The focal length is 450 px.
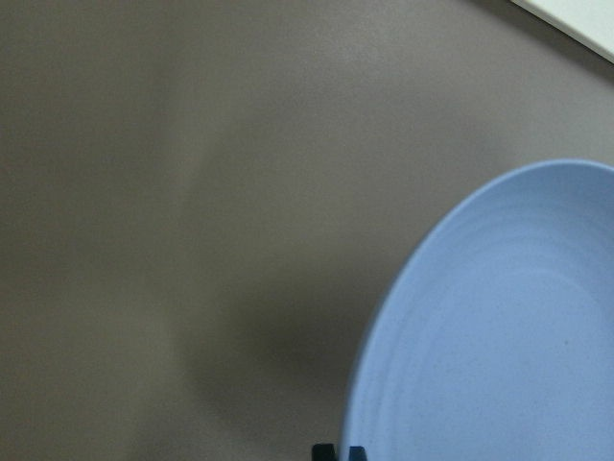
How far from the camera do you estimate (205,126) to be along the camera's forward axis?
217mm

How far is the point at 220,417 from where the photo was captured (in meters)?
0.22

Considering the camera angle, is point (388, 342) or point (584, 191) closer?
point (388, 342)

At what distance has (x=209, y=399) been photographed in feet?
0.72

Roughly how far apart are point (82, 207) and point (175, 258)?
46mm

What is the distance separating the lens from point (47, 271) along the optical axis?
19.2 centimetres

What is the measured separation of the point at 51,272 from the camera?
193mm

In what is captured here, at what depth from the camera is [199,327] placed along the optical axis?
21.8cm

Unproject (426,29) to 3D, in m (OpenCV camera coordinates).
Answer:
(0.071, -0.122, 0.266)

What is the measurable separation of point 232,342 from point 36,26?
167 mm

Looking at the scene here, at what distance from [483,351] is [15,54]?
234 mm

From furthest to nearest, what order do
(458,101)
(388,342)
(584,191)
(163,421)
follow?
(458,101) → (163,421) → (584,191) → (388,342)

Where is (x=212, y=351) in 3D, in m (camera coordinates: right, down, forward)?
(-0.047, 0.059, 0.221)

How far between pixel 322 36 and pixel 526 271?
157 mm

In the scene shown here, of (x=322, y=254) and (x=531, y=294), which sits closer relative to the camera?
(x=531, y=294)

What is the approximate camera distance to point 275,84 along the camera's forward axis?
0.755 feet

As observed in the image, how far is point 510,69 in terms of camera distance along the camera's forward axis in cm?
29.3

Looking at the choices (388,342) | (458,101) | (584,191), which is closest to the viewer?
(388,342)

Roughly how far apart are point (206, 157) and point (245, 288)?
0.223 ft

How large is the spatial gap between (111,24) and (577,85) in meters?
0.30

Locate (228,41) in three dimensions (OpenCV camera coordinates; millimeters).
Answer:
(-39, -94, 220)

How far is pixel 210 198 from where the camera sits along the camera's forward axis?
0.22m

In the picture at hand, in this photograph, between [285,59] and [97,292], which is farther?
[285,59]
